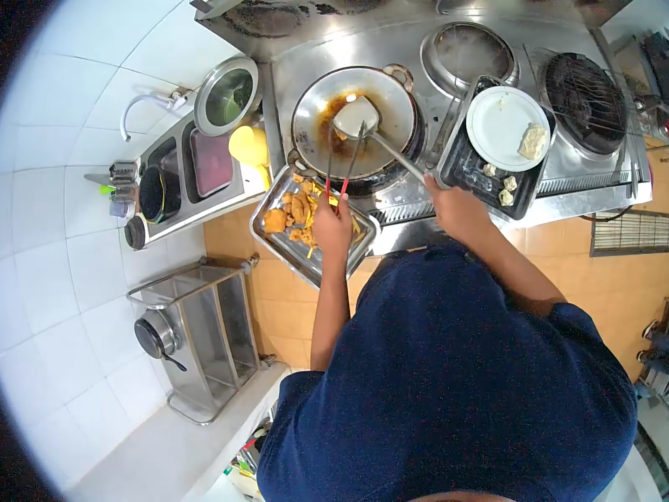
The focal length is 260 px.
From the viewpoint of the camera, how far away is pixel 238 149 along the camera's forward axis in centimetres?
74.1

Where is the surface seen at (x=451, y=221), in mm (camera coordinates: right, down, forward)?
(191, -50, 390)

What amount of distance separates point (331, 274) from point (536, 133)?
1.950 ft

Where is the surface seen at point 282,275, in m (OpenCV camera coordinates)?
(-0.357, 0.167, 1.723)

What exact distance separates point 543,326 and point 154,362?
191.0cm

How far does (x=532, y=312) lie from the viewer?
11.10 inches

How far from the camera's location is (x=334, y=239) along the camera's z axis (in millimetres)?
513

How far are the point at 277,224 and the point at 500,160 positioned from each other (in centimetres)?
64.8

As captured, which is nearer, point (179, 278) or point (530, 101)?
point (530, 101)

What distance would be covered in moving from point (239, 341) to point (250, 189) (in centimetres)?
120.0

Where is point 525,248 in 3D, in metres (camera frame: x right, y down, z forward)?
(1.152, -0.012, 1.248)

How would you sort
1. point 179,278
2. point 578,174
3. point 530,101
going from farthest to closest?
point 179,278
point 578,174
point 530,101

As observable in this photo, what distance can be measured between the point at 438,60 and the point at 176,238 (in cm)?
184.0

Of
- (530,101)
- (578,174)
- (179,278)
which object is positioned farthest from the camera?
(179,278)

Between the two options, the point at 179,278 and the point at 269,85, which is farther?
the point at 179,278

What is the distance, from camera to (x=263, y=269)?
5.610 feet

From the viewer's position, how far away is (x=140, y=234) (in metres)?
1.123

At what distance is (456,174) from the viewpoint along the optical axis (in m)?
0.559

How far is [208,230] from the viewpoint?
1.740 meters

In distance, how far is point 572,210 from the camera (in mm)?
502

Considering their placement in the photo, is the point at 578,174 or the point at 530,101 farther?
the point at 578,174

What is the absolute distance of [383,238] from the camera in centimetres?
155.5

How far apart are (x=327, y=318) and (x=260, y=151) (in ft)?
1.864
